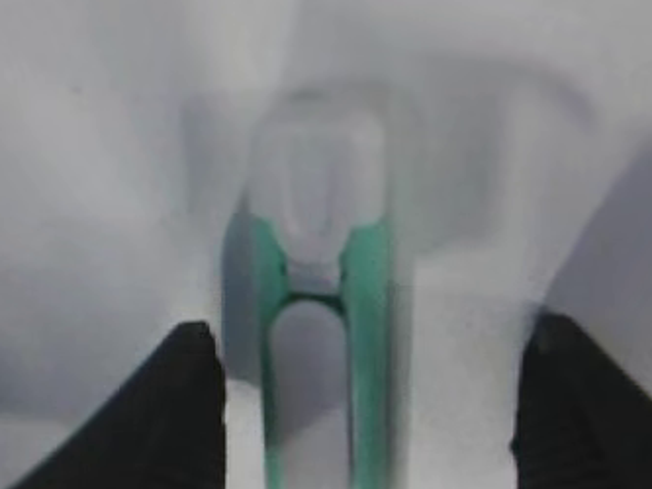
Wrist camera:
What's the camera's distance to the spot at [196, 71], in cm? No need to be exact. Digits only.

12

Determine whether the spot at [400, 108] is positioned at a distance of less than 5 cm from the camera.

No.

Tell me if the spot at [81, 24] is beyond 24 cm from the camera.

No.

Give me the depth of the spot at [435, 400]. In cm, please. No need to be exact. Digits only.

13

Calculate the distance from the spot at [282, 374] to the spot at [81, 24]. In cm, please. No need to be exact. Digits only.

5

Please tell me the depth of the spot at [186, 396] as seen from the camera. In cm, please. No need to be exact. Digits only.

10

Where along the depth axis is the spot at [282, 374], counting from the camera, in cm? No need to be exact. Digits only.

12

